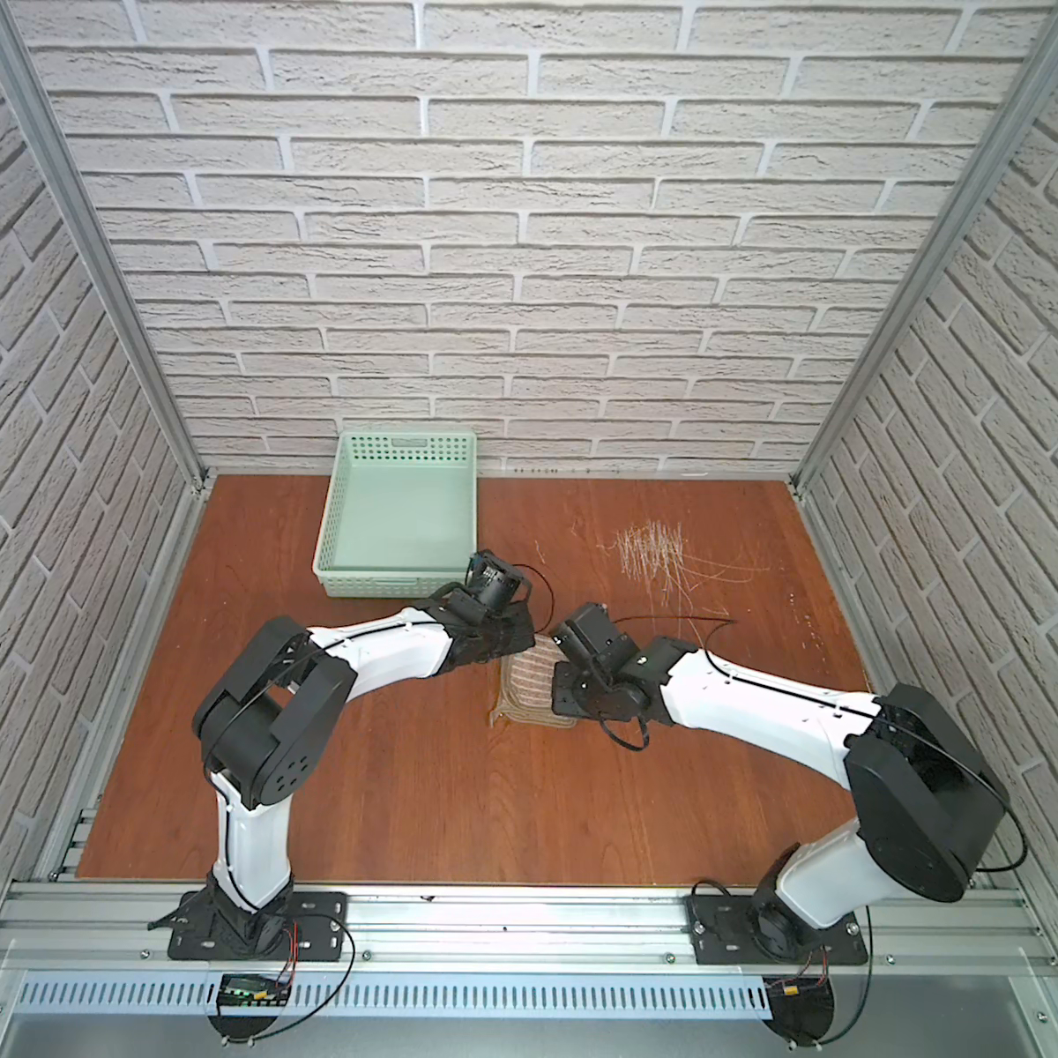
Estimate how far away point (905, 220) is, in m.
0.896
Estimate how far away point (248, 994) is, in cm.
73.1
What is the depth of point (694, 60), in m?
0.751
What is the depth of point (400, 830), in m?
0.831
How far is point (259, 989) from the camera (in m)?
0.720
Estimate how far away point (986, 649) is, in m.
0.830
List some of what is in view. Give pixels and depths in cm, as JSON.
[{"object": "aluminium front rail frame", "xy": [471, 950], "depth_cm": 76.1}]
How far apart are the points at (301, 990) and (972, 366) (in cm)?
114.8
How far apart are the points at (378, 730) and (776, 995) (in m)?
0.568
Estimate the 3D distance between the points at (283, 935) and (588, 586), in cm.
65.1
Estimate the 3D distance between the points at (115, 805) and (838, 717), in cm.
86.1
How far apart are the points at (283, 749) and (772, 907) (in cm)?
54.2
